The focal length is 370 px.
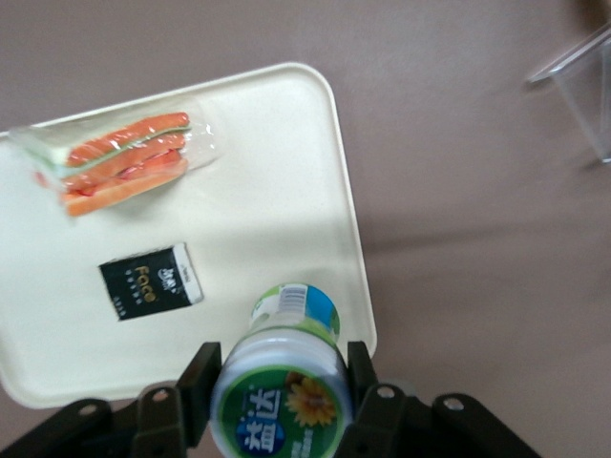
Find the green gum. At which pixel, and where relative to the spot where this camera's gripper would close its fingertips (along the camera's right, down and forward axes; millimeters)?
[280, 383], offset (0, -1, -30)

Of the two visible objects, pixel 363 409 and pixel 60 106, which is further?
pixel 60 106

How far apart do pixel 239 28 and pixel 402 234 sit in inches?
8.39

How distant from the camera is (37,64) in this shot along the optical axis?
311 mm

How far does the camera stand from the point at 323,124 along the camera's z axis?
0.296 metres

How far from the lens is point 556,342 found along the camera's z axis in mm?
317

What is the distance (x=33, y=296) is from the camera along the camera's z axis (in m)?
0.357

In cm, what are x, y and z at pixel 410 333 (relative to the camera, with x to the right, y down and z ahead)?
(9.1, 9.3, 32.9)

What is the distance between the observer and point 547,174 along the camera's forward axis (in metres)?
0.289

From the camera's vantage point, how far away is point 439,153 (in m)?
0.295

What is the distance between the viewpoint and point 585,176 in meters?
0.286

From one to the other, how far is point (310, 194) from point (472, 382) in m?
0.226

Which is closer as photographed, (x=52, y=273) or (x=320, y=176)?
(x=320, y=176)

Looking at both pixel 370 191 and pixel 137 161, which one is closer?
pixel 137 161

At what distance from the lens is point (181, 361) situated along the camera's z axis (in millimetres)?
356

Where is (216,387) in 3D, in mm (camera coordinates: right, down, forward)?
(-33, 55, 128)

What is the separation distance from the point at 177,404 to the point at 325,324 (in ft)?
0.253

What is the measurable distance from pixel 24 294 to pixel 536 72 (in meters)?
0.493
